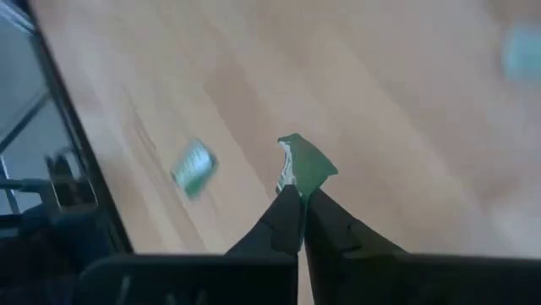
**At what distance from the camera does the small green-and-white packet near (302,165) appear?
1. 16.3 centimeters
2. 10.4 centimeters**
2

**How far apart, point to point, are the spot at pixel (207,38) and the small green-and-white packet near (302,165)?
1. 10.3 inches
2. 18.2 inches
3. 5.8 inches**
1

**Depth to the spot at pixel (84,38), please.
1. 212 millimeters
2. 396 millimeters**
2

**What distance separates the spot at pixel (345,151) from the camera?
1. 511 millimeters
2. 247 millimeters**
2

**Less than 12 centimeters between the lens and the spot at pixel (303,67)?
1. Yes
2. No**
2

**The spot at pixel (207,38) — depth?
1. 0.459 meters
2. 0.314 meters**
2

